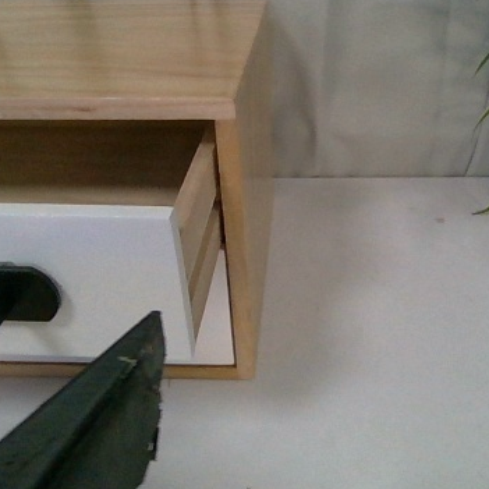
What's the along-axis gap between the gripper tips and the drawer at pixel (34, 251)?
10.5 cm.
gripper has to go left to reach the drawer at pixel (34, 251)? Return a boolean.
True
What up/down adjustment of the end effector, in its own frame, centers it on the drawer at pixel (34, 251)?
5.9 cm down.
